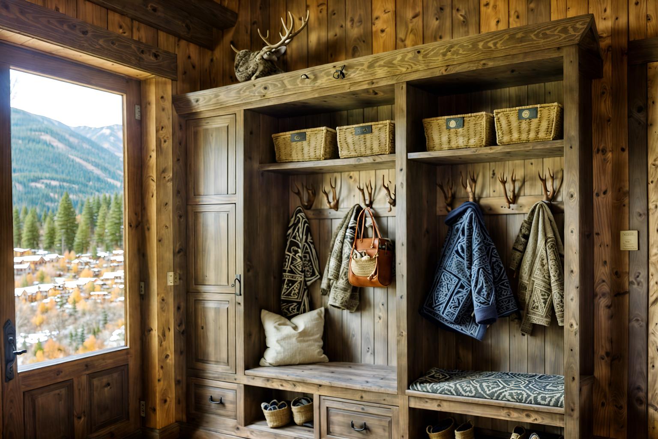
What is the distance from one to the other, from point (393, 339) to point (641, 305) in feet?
4.63

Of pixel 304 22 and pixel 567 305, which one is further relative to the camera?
pixel 304 22

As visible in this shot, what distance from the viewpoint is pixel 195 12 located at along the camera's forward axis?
3857mm

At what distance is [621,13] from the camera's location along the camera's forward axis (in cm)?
286

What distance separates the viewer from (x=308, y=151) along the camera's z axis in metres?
3.46

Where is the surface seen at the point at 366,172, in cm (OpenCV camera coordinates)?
(24, -31, 360)

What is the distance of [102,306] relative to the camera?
3.53 metres

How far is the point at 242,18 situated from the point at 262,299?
210cm

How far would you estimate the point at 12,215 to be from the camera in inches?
120

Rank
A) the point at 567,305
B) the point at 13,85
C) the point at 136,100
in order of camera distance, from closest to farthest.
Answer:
the point at 567,305 < the point at 13,85 < the point at 136,100

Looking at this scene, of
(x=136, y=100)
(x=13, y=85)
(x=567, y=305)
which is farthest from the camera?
(x=136, y=100)

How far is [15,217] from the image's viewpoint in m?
3.09

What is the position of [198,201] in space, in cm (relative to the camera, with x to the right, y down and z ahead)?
(-90, -12, 377)

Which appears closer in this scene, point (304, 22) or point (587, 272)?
point (587, 272)

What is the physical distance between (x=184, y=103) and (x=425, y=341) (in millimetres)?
2235

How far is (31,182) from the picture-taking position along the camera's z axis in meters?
3.17

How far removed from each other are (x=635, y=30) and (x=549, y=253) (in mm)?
1239

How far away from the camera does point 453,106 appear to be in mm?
3307

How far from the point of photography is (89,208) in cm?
348

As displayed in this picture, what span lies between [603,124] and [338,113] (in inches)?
64.0

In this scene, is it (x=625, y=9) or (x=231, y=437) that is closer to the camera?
(x=625, y=9)

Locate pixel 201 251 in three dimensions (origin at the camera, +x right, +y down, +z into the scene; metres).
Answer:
(-0.87, 0.22, 3.75)

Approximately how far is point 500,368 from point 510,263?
63cm
